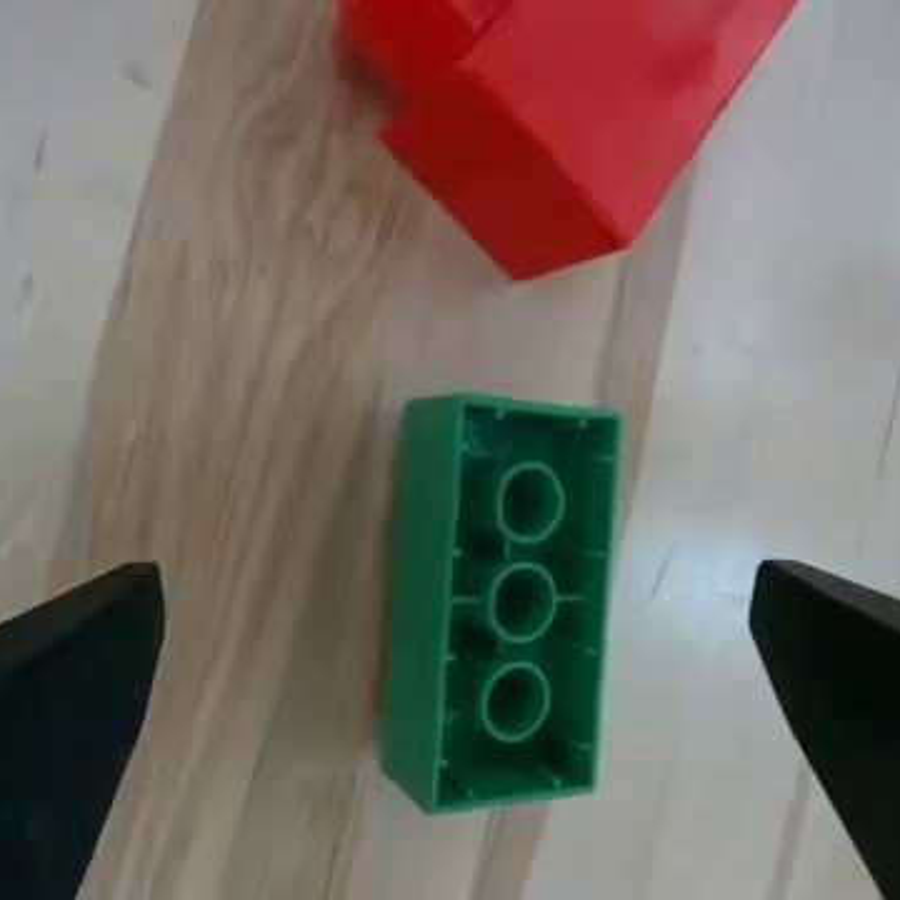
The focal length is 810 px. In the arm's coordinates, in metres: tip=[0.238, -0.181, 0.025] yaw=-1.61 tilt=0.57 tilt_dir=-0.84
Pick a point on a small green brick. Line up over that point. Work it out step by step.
Small green brick: at (503, 603)
Going straight down, the gripper lands at: (413, 584)
Gap right in the picture ~ 0.016 m
Gap up in the picture ~ -0.004 m
Picture right, in the arm's axes = (cos(yaw), sin(yaw)) = (cos(-1.61), sin(-1.61)) = (-0.039, -0.999)
Picture up, in the arm's axes = (-sin(yaw), cos(yaw)) = (0.999, -0.039)
Move = gap right * picture right + gap up * picture up = 0.016 * (-0.039, -0.999) + (-0.004) * (0.999, -0.039) = (-0.005, -0.016) m
New position = tip + move = (0.238, -0.181) + (-0.005, -0.016) = (0.233, -0.197) m
Distance to move = sqrt((-0.005)**2 + (-0.016)**2) = 0.017 m
Lined up already (within 0.02 m)? 0.017 < 0.02, so yes
